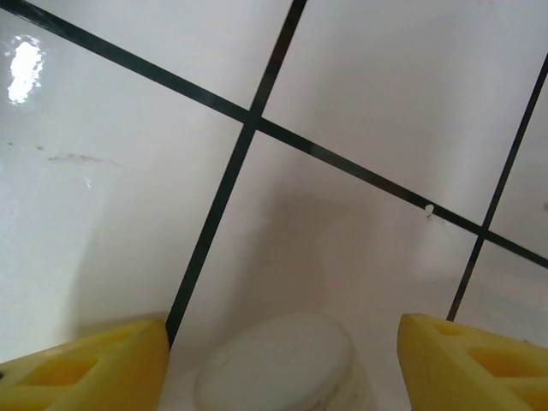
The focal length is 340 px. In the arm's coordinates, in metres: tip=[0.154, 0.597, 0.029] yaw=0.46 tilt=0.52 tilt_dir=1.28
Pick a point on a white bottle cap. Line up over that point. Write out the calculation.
White bottle cap: at (279, 373)
Spot straight below the gripper: (267, 318)
Error right in the image ~ 0.005 m
Error up in the image ~ -0.020 m
Image right, in the arm's axes = (cos(yaw), sin(yaw)) = (cos(0.46), sin(0.46)) = (0.896, 0.444)
Image up, in the arm's axes = (-sin(yaw), cos(yaw)) = (-0.444, 0.896)
Move = error right * image right + error up * image up = 0.005 * (0.896, 0.444) + (-0.020) * (-0.444, 0.896) = (0.013, -0.016) m
New position = tip + move = (0.154, 0.597) + (0.013, -0.016) = (0.167, 0.581) m
Distance to move = sqrt(0.013**2 + (-0.016)**2) = 0.021 m
Lined up to begin with (within 0.02 m)? 0.021 >= 0.02, so no
